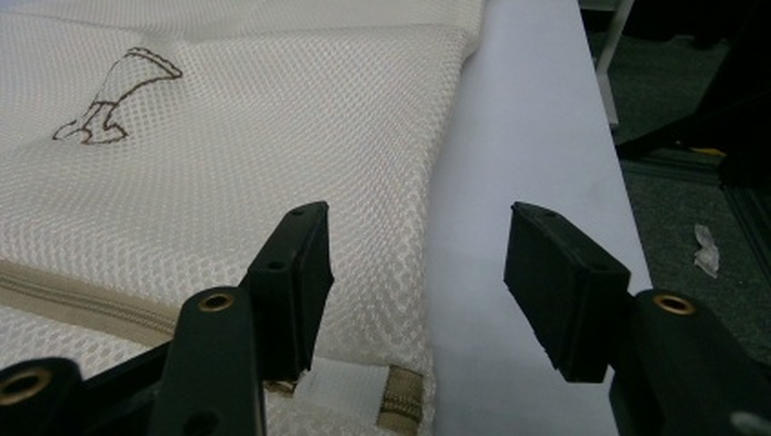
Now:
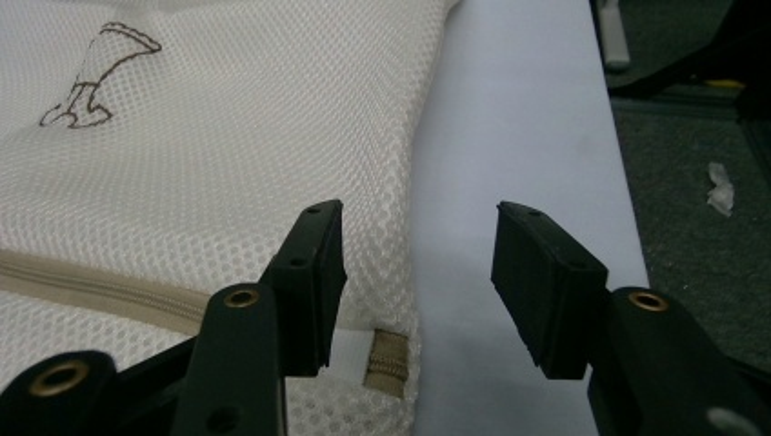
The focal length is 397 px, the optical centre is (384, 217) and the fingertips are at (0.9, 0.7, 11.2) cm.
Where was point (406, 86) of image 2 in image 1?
[426, 126]
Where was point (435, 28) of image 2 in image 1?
[454, 74]
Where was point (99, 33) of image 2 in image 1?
[123, 56]
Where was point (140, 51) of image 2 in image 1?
[162, 76]
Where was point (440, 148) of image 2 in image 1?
[456, 189]
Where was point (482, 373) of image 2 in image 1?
[498, 418]
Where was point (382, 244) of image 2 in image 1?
[401, 278]
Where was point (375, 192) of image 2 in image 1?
[393, 225]
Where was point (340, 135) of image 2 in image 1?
[357, 168]
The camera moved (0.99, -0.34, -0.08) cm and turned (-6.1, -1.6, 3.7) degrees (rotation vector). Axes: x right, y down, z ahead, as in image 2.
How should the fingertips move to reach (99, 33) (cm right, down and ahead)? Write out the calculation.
In image 1: (123, 56)
Lens distortion: small
Without the rotation = (123, 56) rotated by (6.1, 1.6, -3.7) degrees = (115, 26)
Parallax in x = 115 - 99 = 16 px
Pixels from centre = 115 - 384 = -269 px
Depth = (focal length * move right - pixels from centre * move ahead) / parallax = (397 * 0.99 - (-269) * (-0.08)) / 16 = (393.03 - 21.52) / 16 = 371.51 / 16 = 23.2 cm
Right of the camera: about -16.9 cm
Down from the camera: about -10.9 cm
Offset = (right, down, depth) - fingertips = (-16.9, -10.9, 23.2) - (0.9, 0.7, 11.2) = (-17.8, -11.6, 12.0) cm
Is that point where the fingertips would close? no
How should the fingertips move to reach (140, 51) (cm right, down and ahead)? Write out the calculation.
In image 1: (162, 76)
Lens distortion: small
Without the rotation = (162, 76) rotated by (6.1, 1.6, -3.7) degrees = (157, 44)
Parallax in x = 157 - 140 = 17 px
Pixels from centre = 157 - 384 = -227 px
Depth = (focal length * move right - pixels from centre * move ahead) / parallax = (397 * 0.99 - (-227) * (-0.08)) / 17 = (393.03 - 18.16) / 17 = 374.87 / 17 = 22.1 cm
Right of the camera: about -13.7 cm
Down from the camera: about -9.4 cm
Offset = (right, down, depth) - fingertips = (-13.7, -9.4, 22.1) - (0.9, 0.7, 11.2) = (-14.6, -10.1, 10.9) cm
Is that point where the fingertips would close? no
